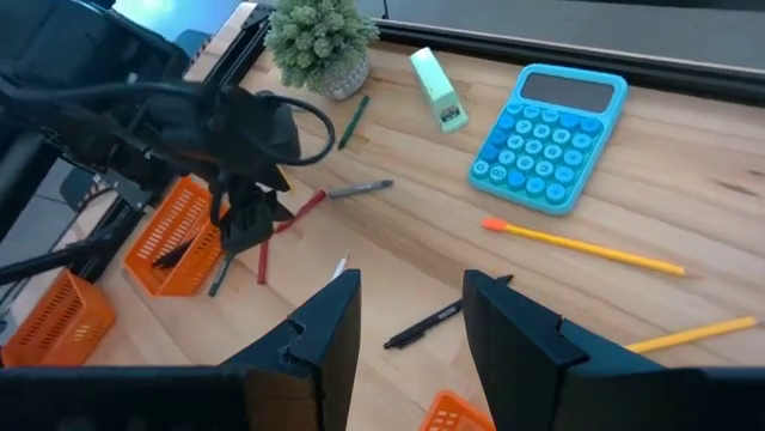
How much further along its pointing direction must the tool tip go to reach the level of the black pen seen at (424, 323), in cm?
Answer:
22.8 cm along the approach axis.
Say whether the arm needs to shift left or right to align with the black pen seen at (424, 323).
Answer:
That's right.
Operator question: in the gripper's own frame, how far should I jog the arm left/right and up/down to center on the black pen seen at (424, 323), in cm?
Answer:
Go 3.5 cm right and 17.7 cm down.
